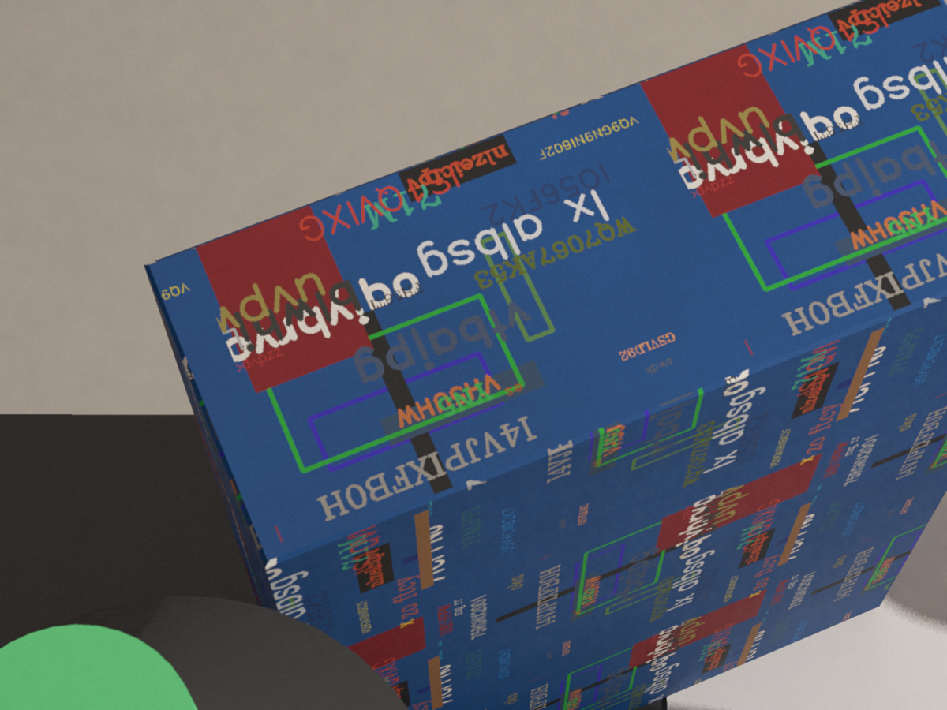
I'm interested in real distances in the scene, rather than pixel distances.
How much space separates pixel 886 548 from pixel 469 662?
124 millimetres

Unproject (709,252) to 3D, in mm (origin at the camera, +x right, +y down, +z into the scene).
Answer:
(42, -18, 358)

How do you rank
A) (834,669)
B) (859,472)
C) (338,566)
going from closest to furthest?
(338,566) → (859,472) → (834,669)

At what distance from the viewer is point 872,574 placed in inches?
20.43

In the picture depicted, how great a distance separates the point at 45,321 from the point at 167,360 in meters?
0.11

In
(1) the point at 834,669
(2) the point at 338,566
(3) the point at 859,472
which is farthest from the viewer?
(1) the point at 834,669

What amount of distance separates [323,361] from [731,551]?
0.13 meters

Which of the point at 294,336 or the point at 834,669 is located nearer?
the point at 294,336

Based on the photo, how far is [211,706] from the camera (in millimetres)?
260

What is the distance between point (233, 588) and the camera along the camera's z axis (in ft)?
1.84

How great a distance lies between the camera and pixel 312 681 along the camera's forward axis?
11.46 inches

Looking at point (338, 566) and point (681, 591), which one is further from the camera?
point (681, 591)

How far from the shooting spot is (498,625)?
1.377 feet

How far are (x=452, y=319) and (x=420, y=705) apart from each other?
0.13 metres

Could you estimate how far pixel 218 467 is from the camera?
38.3 cm

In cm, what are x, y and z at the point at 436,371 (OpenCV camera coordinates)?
(-0.7, 0.3, 34.9)

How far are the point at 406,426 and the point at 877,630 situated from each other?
251 millimetres

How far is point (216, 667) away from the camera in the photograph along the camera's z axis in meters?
0.28

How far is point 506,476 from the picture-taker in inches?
13.53

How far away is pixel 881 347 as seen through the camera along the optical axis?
1.197ft

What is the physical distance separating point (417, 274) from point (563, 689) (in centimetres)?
16.8

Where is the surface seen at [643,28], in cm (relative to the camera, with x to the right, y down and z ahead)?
(14.9, -28.5, 175.8)
